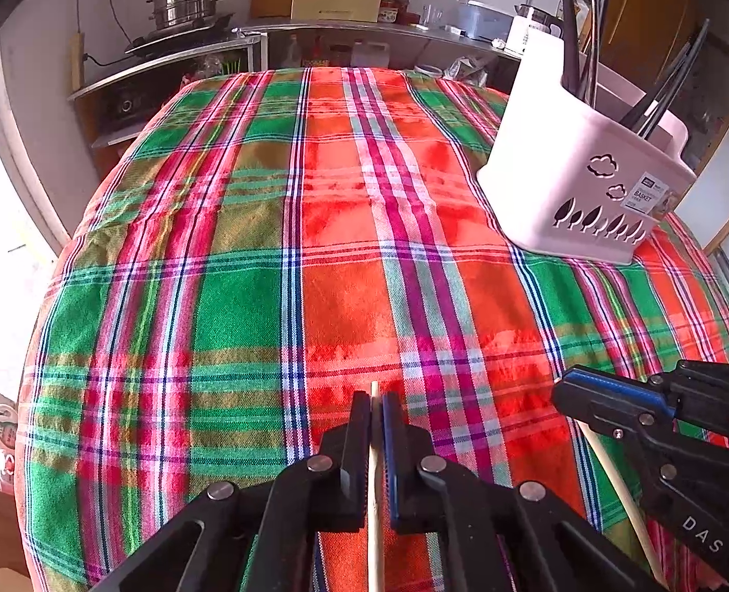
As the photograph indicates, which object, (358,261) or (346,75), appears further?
(346,75)

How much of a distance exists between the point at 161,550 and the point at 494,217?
0.250 metres

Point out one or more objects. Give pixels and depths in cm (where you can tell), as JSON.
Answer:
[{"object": "plaid tablecloth", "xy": [329, 293], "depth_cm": 15.6}, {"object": "steel pot", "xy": [187, 1]}, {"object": "pink divided basket", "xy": [580, 183], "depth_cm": 15.3}]

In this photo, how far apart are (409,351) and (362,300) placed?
34 millimetres

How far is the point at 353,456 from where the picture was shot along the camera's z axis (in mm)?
79

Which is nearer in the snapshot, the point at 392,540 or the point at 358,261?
the point at 392,540

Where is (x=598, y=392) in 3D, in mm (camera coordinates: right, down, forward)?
(98, 39, 103)

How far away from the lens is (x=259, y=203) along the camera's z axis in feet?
0.617

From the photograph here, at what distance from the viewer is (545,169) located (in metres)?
0.160

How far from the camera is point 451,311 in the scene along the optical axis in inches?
6.20

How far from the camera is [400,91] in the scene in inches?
13.69

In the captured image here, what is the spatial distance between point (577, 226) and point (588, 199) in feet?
0.085

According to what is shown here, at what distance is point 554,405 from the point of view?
0.123 metres

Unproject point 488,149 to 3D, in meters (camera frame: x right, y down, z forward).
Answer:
(0.118, -0.144, 0.271)

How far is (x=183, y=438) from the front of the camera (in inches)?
4.32

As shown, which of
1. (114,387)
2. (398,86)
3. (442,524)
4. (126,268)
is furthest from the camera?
(398,86)

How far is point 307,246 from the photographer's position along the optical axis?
171mm

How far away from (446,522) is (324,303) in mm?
113
